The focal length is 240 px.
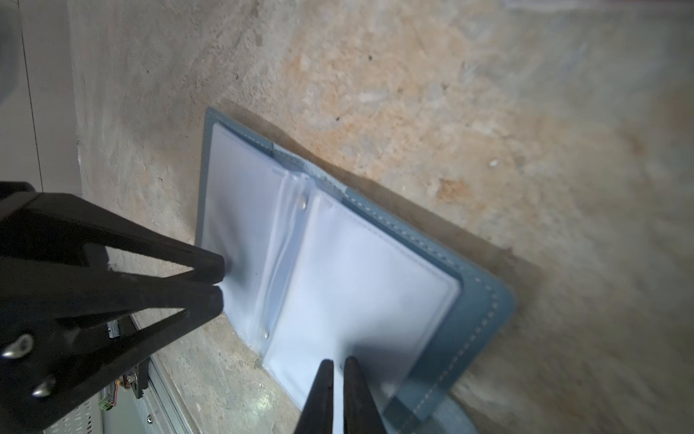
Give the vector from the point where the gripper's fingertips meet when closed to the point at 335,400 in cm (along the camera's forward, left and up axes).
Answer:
(0.9, -0.1, -1.6)

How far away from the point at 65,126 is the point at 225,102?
514 mm

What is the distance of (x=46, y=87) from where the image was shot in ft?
1.314

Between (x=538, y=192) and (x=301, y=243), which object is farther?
(x=301, y=243)

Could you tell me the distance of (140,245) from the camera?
11.6 centimetres

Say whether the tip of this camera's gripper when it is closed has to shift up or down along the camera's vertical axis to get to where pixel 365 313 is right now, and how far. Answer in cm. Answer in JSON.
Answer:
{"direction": "up", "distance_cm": 2.3}

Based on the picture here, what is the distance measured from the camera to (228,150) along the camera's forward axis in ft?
0.419

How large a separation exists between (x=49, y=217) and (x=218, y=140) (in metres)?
0.075

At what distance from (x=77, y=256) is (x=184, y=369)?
0.161m

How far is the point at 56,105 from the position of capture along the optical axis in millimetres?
413

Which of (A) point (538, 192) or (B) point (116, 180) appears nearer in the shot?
(A) point (538, 192)

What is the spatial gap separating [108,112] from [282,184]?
31.2 cm

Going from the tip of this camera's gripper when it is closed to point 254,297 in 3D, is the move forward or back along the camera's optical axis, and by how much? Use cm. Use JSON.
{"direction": "forward", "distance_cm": 3.6}

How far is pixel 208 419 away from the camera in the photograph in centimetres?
20.5

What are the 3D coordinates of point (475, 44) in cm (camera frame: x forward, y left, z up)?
(6.5, -3.8, 4.8)

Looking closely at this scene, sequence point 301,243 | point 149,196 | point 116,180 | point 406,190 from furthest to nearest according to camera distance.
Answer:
point 116,180 → point 149,196 → point 301,243 → point 406,190

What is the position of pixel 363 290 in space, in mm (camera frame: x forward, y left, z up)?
(89, -10, -19)

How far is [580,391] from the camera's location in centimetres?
6.0

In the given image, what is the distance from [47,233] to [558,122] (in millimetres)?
181

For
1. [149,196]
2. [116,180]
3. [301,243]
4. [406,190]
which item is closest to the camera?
[406,190]

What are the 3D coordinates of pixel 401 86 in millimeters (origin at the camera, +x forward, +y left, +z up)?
(78, -21, 44)

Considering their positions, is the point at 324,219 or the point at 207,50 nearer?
the point at 324,219

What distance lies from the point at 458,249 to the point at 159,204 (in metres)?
0.242

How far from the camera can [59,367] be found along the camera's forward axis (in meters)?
0.096

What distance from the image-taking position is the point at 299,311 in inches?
4.35

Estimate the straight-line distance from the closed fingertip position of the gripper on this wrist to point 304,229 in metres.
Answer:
0.054

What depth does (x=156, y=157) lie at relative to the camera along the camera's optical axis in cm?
20.8
